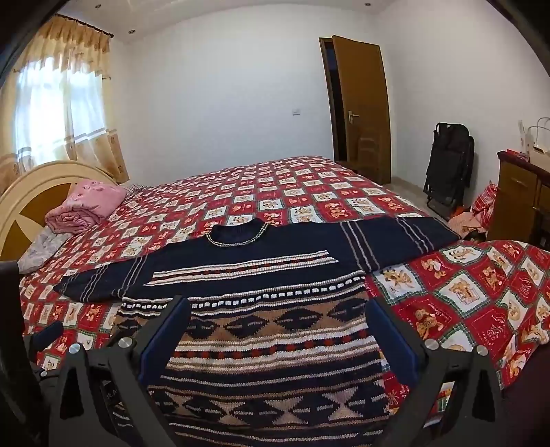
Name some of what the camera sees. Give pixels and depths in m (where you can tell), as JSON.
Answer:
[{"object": "sweater", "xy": [261, 275], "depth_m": 0.383}, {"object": "red-and-white checked bedspread", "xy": [463, 291]}, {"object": "black folded chair", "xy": [447, 169], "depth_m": 1.415}, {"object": "brown door", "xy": [360, 106], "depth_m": 2.013}]

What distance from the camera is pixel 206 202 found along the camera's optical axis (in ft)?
2.776

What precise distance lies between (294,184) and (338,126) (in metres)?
1.928

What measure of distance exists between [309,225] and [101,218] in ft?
3.915

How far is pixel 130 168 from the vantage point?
1889 millimetres

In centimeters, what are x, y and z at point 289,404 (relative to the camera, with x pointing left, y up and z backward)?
(-1.5, -20.7, -20.0)

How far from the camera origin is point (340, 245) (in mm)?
423

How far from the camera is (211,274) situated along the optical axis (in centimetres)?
40.0

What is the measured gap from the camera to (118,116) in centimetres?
160.4

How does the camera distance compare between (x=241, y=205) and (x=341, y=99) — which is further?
(x=341, y=99)

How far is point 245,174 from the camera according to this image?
1.230 m

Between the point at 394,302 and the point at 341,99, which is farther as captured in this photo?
the point at 341,99

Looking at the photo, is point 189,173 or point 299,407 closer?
point 299,407

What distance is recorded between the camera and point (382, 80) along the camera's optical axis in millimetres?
1927

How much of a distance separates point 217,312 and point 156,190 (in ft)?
4.691

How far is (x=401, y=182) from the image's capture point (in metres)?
2.494

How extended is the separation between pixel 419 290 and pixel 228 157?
230.3 cm

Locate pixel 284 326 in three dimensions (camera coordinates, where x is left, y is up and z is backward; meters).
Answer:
(-0.011, -0.128, -0.281)
